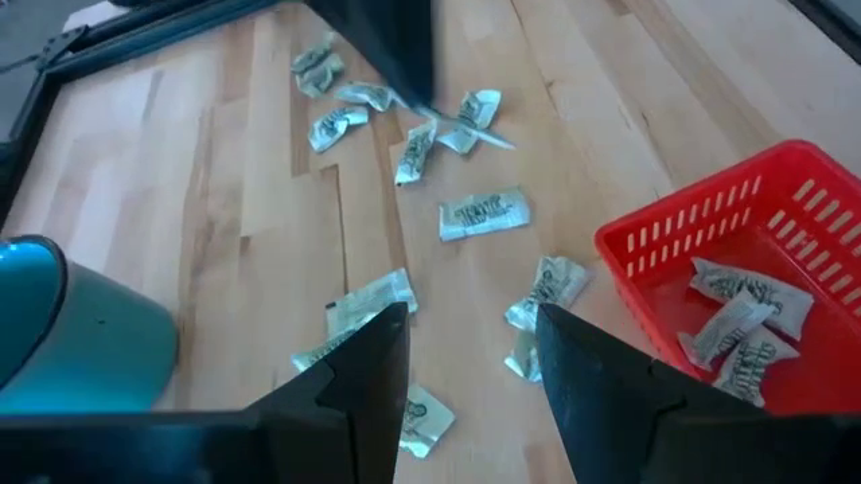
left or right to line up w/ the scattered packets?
Right.

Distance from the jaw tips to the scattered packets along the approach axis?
0.187 meters.

